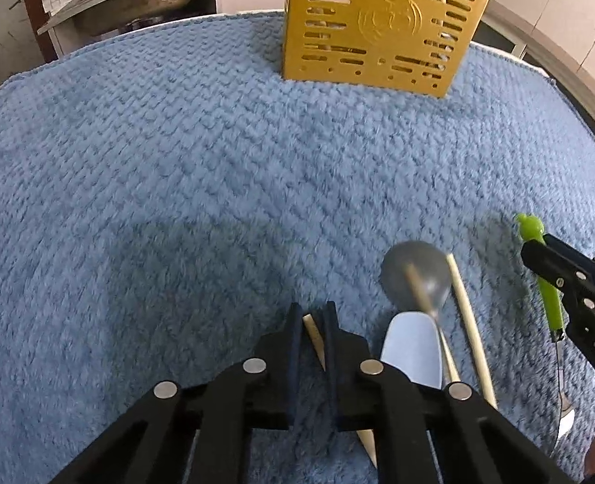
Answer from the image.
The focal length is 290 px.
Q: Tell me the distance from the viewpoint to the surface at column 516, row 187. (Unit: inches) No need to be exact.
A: 7 inches
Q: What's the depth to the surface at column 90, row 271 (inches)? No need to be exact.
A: 5 inches
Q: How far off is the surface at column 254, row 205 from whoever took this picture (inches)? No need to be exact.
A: 6 inches
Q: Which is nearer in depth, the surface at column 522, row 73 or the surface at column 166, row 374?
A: the surface at column 166, row 374
